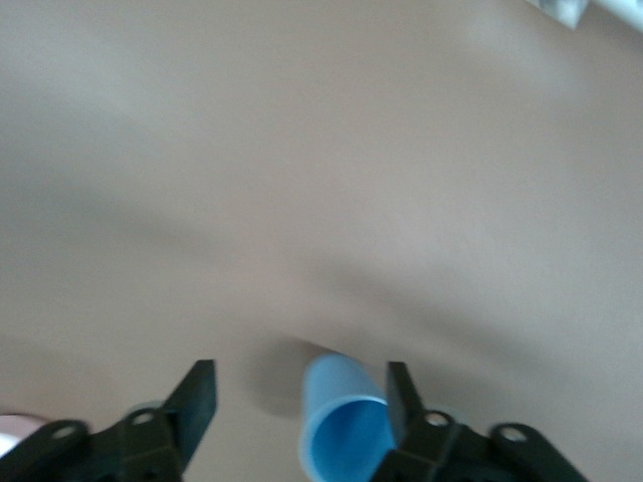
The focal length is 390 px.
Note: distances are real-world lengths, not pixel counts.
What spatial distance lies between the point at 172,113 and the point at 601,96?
39.0 centimetres

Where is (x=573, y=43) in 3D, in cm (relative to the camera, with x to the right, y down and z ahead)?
(22.6, -18.3, 35.0)

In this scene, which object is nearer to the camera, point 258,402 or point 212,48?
point 212,48

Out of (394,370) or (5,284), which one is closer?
(394,370)

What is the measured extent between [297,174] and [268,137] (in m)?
0.04

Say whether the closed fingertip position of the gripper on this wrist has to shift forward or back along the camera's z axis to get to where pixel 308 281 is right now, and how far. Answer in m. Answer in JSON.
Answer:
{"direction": "forward", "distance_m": 0.197}

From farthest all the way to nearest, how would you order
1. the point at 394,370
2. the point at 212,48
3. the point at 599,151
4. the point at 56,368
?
1. the point at 599,151
2. the point at 56,368
3. the point at 212,48
4. the point at 394,370

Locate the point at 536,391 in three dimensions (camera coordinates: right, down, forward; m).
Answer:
(0.225, 0.155, 0.410)

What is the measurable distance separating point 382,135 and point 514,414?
1.061 feet

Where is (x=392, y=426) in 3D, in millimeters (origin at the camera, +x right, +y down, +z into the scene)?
(24, 65, 140)

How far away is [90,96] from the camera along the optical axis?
313 millimetres

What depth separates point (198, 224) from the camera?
34.0 cm

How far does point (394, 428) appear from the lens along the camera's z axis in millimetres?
137

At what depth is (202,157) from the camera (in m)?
0.33

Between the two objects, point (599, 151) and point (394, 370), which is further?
point (599, 151)

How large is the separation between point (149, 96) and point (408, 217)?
9.70 inches

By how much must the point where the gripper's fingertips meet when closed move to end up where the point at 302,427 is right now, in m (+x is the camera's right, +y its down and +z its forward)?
(-0.011, 0.118, 0.220)

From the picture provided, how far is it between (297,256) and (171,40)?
20.8cm

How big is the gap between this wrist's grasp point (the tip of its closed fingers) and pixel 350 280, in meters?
0.21

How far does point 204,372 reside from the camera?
0.14m

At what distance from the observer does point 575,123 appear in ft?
1.20

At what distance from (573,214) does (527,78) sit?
138 millimetres

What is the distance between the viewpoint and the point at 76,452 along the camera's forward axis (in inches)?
3.92

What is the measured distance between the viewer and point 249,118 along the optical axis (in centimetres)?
33.1

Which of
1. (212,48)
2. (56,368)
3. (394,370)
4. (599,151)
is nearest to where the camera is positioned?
(394,370)

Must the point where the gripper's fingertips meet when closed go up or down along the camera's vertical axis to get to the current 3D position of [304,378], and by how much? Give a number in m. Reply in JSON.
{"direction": "down", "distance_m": 0.065}

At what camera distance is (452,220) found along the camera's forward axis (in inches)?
14.48
